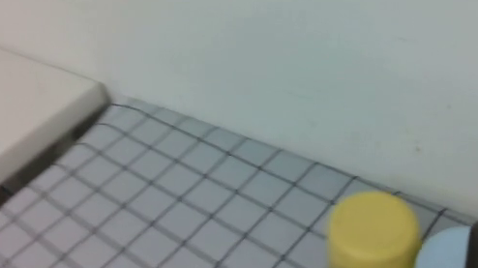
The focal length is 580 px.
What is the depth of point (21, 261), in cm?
60.5
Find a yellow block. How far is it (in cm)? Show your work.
Location: (373, 232)
Edges: (329, 260), (414, 259)
Apparent size = sqrt((414 - 329)^2 + (260 - 259)^2) = 85 px
Real size ≈ 5.2 cm
Depth = focal length * real size / apparent size = 580 * 5.2 / 85 = 35.5 cm
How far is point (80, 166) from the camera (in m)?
0.703
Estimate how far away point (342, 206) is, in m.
0.393
